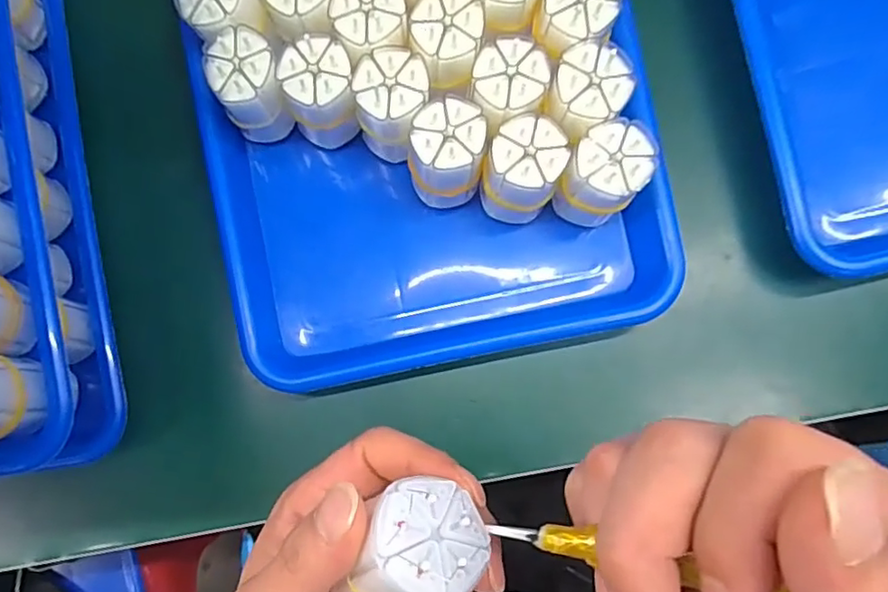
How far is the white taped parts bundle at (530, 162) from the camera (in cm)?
32.6
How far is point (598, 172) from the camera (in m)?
0.30
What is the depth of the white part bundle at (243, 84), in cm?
33.8
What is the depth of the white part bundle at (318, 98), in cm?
33.8
